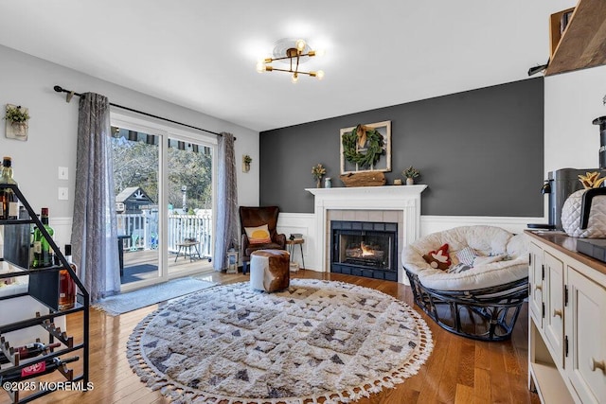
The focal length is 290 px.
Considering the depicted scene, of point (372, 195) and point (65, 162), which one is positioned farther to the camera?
point (372, 195)

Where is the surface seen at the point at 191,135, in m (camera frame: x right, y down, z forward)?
(-1.71, -1.02, 4.43)

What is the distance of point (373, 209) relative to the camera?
4344mm

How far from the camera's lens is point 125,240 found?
12.5 ft

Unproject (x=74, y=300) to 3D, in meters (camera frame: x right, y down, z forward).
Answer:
(-1.42, 0.61, 1.79)

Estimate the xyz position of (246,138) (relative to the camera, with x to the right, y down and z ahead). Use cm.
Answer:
(-105, -119, 539)

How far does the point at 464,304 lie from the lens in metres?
2.36

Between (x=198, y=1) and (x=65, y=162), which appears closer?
(x=198, y=1)

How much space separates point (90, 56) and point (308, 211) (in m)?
3.49

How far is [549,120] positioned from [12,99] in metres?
5.34

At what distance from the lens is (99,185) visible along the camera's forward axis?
3.18 meters

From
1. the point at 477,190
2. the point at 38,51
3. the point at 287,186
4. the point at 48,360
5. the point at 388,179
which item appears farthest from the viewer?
the point at 287,186

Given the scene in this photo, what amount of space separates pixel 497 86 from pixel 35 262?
15.2ft

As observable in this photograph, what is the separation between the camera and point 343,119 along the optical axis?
4.70 metres

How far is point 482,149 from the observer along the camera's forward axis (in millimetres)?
3617

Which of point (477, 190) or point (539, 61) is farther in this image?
point (477, 190)

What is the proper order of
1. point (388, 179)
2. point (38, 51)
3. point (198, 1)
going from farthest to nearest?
point (388, 179), point (38, 51), point (198, 1)

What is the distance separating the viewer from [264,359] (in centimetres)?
197

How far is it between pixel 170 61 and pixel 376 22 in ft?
6.62

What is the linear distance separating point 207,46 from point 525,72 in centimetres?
334

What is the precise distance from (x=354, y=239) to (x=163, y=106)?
3474 mm

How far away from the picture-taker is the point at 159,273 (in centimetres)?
401

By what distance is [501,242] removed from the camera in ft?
10.3
